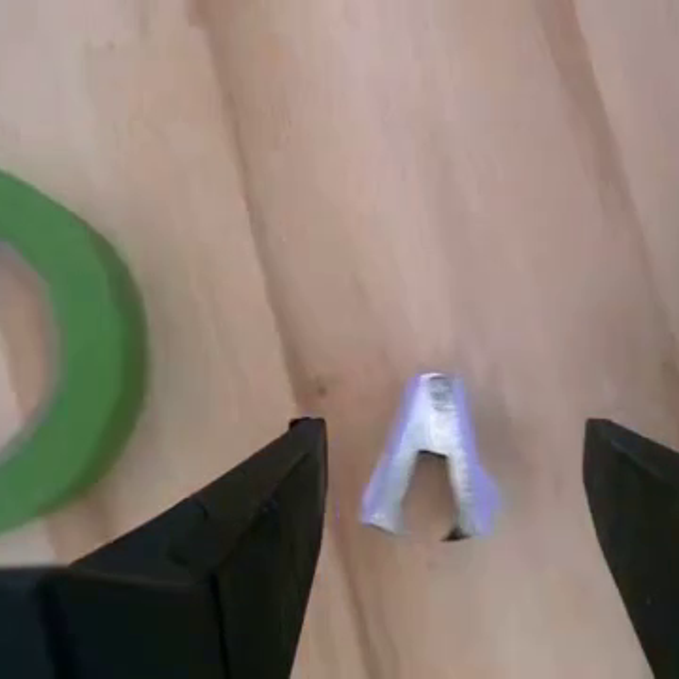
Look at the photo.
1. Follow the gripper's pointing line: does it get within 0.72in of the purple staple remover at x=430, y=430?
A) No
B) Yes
A)
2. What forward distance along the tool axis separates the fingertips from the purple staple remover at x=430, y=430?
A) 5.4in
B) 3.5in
B)
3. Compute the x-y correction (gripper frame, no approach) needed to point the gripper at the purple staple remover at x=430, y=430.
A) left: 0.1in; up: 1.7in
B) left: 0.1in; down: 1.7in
B)
